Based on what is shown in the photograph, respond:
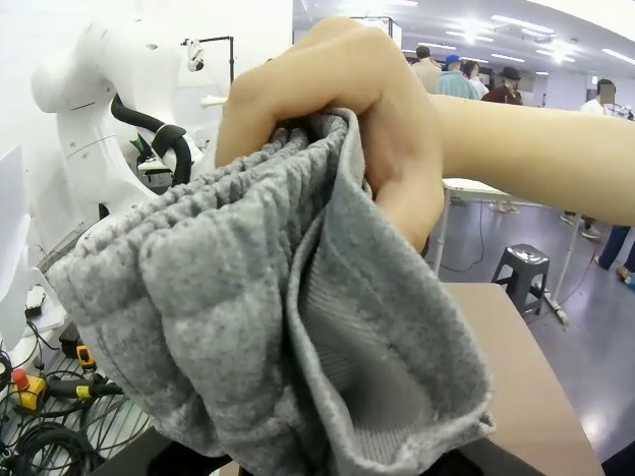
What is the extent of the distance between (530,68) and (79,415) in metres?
7.078

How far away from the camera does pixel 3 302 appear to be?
0.542 m

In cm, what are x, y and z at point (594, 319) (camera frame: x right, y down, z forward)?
(194.9, 56.1, 202.3)

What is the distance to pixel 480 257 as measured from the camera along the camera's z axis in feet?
9.494

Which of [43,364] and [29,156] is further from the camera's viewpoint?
[29,156]

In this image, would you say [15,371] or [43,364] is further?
[43,364]

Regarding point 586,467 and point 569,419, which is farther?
point 569,419

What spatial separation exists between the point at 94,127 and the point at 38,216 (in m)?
2.517

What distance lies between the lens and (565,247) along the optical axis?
3.061 m

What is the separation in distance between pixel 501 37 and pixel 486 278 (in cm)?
483.4

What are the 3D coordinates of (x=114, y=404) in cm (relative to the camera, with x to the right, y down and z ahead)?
(-44.2, 35.9, 65.8)

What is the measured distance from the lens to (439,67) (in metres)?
3.725

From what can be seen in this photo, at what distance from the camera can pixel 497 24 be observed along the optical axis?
15.051 ft

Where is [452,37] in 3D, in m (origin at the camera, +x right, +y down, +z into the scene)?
(2.254, -3.386, 5.269)

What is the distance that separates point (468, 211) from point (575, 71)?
434.1 centimetres

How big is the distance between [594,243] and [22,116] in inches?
210.74

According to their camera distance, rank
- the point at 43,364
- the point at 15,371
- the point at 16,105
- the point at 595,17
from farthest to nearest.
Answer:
the point at 595,17, the point at 16,105, the point at 43,364, the point at 15,371

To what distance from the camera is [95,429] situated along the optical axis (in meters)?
0.596

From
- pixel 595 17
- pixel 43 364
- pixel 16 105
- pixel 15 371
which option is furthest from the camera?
pixel 595 17

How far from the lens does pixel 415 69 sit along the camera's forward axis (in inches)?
151.19

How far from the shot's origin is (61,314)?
82.3 centimetres

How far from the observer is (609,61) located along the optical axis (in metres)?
4.323

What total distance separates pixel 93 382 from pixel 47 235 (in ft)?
8.688
